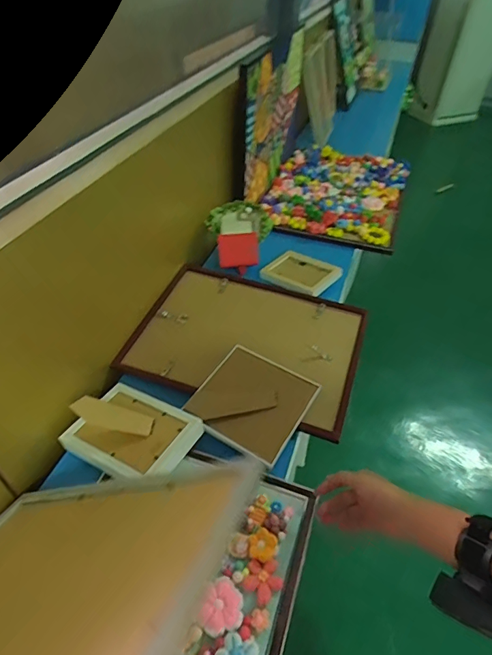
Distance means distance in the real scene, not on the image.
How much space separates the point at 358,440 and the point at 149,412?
1.13 m

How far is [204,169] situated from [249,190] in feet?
0.46

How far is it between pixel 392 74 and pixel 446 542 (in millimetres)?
2013

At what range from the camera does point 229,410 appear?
690mm

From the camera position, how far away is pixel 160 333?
2.695 ft

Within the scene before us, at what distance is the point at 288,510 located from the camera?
0.59 metres

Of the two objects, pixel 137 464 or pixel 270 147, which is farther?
pixel 270 147

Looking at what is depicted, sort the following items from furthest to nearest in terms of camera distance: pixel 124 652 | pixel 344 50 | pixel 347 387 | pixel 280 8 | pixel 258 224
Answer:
pixel 344 50 > pixel 280 8 > pixel 258 224 > pixel 347 387 > pixel 124 652

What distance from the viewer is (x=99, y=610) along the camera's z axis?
1.872ft

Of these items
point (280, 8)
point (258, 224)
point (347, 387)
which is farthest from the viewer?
point (280, 8)

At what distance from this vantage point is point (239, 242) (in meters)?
0.94

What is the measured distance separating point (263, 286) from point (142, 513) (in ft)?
1.61

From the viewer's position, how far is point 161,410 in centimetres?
67.4

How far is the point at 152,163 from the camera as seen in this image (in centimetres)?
99.4

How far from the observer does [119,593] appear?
0.59m

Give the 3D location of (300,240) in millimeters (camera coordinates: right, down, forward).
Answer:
(140, -221, 1082)

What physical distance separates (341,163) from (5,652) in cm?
135.6

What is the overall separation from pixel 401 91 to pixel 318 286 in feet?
5.46

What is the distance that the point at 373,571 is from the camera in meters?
1.32

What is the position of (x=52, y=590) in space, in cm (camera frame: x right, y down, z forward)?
(-25.5, 34.8, 56.2)

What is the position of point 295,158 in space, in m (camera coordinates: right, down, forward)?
(0.157, -0.538, 1.350)

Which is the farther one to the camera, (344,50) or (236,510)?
(344,50)

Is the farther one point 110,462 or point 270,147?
point 270,147
